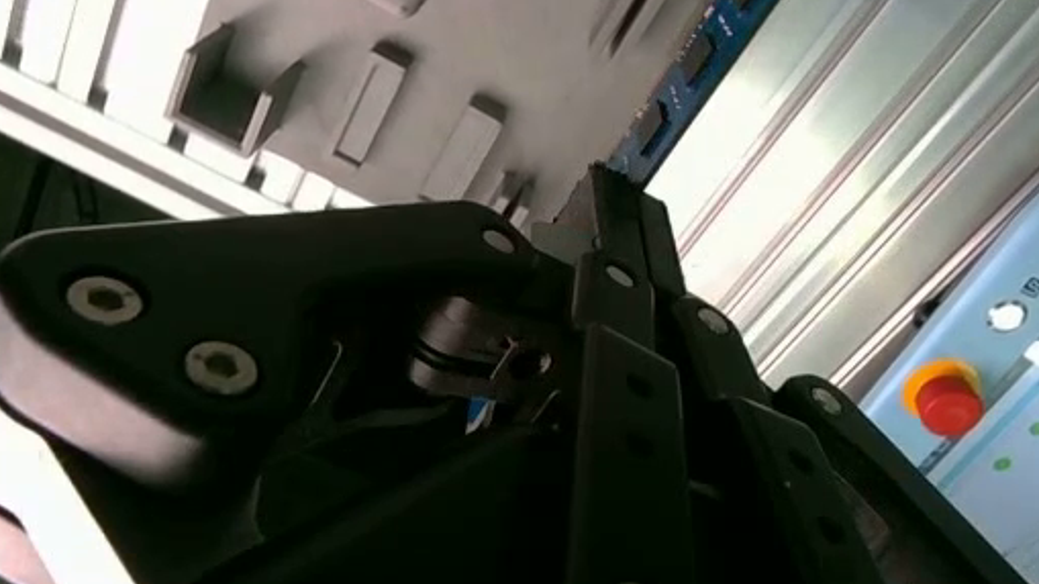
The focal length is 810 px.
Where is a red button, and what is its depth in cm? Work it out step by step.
Position in the image: (950, 405)
Edge pixels: (929, 382), (968, 430)
Apparent size = √((968 − 929)² + (430 − 382)²) = 62 px
Actual size ≈ 2.9 cm
Depth = focal length × actual size / apparent size = 810 × 2.9 / 62 = 37.9 cm
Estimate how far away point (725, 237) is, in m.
0.40
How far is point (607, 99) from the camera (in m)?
0.36
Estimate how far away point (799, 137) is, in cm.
37.0
